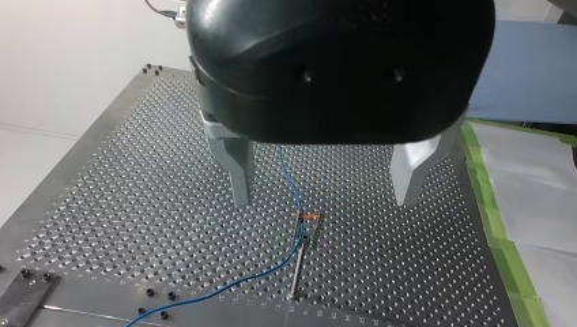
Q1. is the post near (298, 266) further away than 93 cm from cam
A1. No.

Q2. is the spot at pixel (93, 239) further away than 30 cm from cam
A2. Yes.

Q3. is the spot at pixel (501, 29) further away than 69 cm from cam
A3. Yes.

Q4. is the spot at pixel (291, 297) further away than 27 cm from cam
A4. Yes.

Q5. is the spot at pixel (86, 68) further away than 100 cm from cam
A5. Yes.

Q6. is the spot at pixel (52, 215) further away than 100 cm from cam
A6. No.

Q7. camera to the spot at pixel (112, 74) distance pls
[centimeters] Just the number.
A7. 165.4

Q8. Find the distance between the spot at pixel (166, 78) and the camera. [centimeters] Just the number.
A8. 104.9

